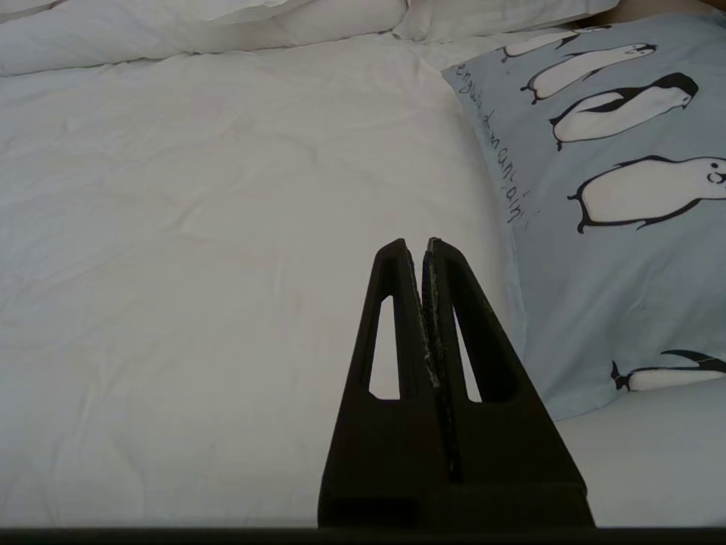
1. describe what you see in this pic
A black two-fingered gripper is held over a bed with white sheets, with a blue-grey penguin-print pillow on the right.
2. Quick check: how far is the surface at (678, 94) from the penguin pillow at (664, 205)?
134 mm
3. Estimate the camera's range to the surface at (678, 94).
398 mm
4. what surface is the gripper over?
It's over a bed with a white sheet.
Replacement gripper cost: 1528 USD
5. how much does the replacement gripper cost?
The replacement gripper costs 1528 USD.
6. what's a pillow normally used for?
Resting your head while sleeping
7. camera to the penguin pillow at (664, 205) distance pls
334 mm
